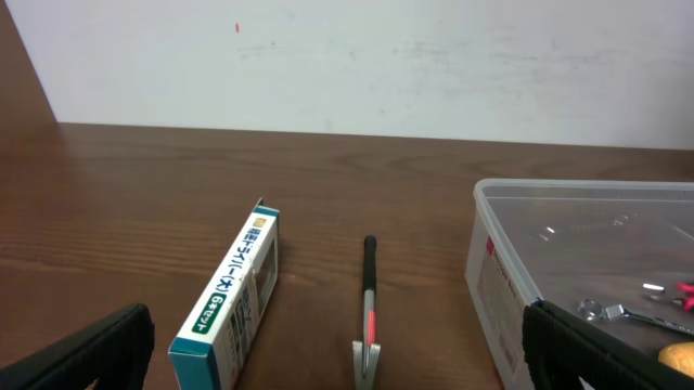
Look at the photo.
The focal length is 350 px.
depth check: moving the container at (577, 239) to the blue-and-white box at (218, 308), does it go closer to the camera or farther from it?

closer

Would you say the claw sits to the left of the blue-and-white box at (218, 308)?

no

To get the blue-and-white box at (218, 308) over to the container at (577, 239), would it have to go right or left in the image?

right

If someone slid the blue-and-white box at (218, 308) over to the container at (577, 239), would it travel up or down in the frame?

up

